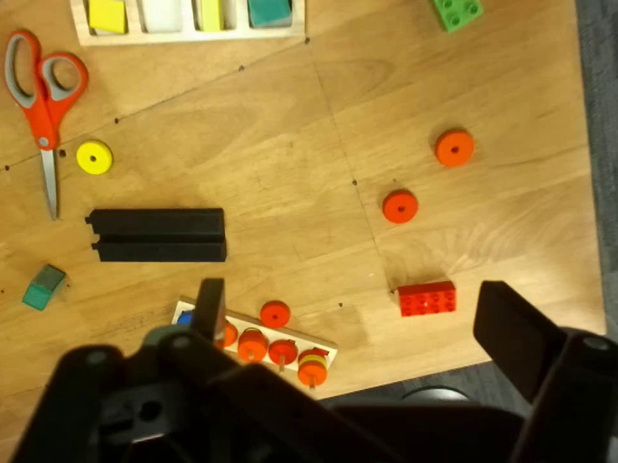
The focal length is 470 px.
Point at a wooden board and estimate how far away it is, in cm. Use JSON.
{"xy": [283, 142], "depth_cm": 50.0}
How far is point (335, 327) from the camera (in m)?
0.61
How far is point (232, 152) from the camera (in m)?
0.51
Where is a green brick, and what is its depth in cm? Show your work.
Location: (46, 283)
Endpoints: (30, 305), (56, 268)
Size in pixels = √((56 − 30)² + (305 − 268)²) = 45 px
True size ≈ 5.3 cm
Distance from the camera = focal length × true size / size in pixels = 470 × 5.3 / 45 = 55.4 cm
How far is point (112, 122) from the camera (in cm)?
50.1
